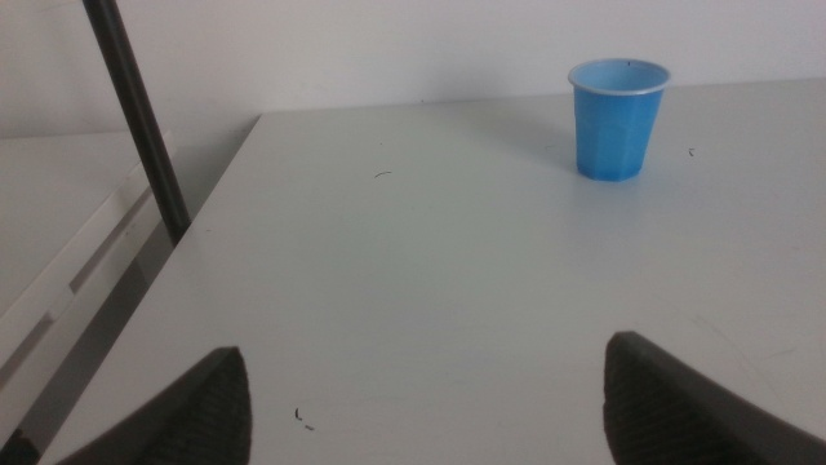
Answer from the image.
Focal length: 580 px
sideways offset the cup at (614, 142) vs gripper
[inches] 5.8 inches right
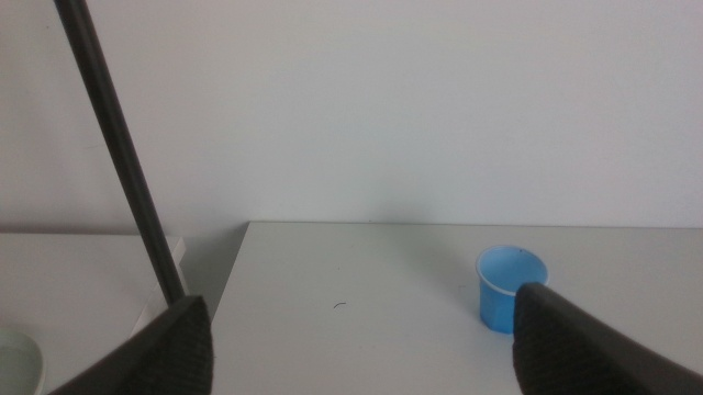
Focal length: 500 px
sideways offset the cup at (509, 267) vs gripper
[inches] 6.4 inches right
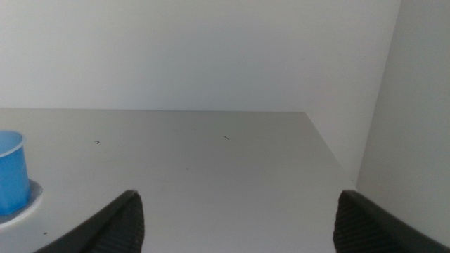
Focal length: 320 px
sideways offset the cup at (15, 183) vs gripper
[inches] 9.5 inches left
